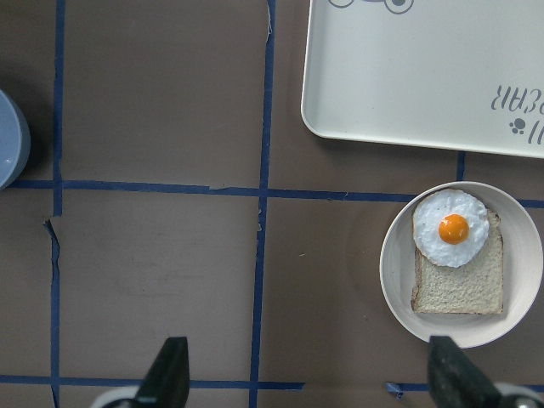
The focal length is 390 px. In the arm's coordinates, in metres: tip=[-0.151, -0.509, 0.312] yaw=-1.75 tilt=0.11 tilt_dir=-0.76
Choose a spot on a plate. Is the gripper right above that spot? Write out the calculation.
Plate: pixel (471, 331)
Spot straight below the gripper: (271, 248)
Offset right in the picture ≈ 0.242 m
Offset up in the picture ≈ -0.106 m
Picture right, in the arm's axes = (cos(yaw), sin(yaw)) = (cos(-1.75), sin(-1.75)) = (-0.178, -0.984)
Picture up, in the arm's axes = (-sin(yaw), cos(yaw)) = (0.984, -0.178)
Move = offset right × picture right + offset up × picture up = 0.242 × (-0.178, -0.984) + (-0.106) × (0.984, -0.178) = (-0.147, -0.219) m
New position = tip + move = (-0.151, -0.509) + (-0.147, -0.219) = (-0.298, -0.728) m
Distance to move = √((-0.147)² + (-0.219)²) = 0.264 m
Lined up (within 0.02 m)? 0.264 ≥ 0.02, so no
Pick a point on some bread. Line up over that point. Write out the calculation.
Bread: pixel (469, 288)
Spot straight below the gripper: (271, 248)
Offset right in the picture ≈ 0.236 m
Offset up in the picture ≈ -0.052 m
Picture right, in the arm's axes = (cos(yaw), sin(yaw)) = (cos(-1.75), sin(-1.75)) = (-0.178, -0.984)
Picture up, in the arm's axes = (-sin(yaw), cos(yaw)) = (0.984, -0.178)
Move = offset right × picture right + offset up × picture up = 0.236 × (-0.178, -0.984) + (-0.052) × (0.984, -0.178) = (-0.093, -0.223) m
New position = tip + move = (-0.151, -0.509) + (-0.093, -0.223) = (-0.244, -0.732) m
Distance to move = √((-0.093)² + (-0.223)²) = 0.242 m
Already lined up (within 0.02 m)? 0.242 ≥ 0.02, so no
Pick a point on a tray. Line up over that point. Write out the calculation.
Tray: pixel (443, 74)
Spot straight below the gripper: (271, 248)
Offset right in the picture ≈ 0.211 m
Offset up in the picture ≈ 0.205 m
Picture right, in the arm's axes = (cos(yaw), sin(yaw)) = (cos(-1.75), sin(-1.75)) = (-0.178, -0.984)
Picture up, in the arm's axes = (-sin(yaw), cos(yaw)) = (0.984, -0.178)
Move = offset right × picture right + offset up × picture up = 0.211 × (-0.178, -0.984) + 0.205 × (0.984, -0.178) = (0.164, -0.244) m
New position = tip + move = (-0.151, -0.509) + (0.164, -0.244) = (0.013, -0.753) m
Distance to move = √(0.164² + (-0.244)²) = 0.294 m
Already lined up (within 0.02 m)? 0.294 ≥ 0.02, so no
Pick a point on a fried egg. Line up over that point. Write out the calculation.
Fried egg: pixel (450, 217)
Spot straight below the gripper: (271, 248)
Offset right in the picture ≈ 0.206 m
Offset up in the picture ≈ 0.035 m
Picture right, in the arm's axes = (cos(yaw), sin(yaw)) = (cos(-1.75), sin(-1.75)) = (-0.178, -0.984)
Picture up, in the arm's axes = (-sin(yaw), cos(yaw)) = (0.984, -0.178)
Move = offset right × picture right + offset up × picture up = 0.206 × (-0.178, -0.984) + 0.035 × (0.984, -0.178) = (-0.002, -0.209) m
New position = tip + move = (-0.151, -0.509) + (-0.002, -0.209) = (-0.153, -0.718) m
Distance to move = √((-0.002)² + (-0.209)²) = 0.209 m
Already lined up (within 0.02 m)? 0.209 ≥ 0.02, so no
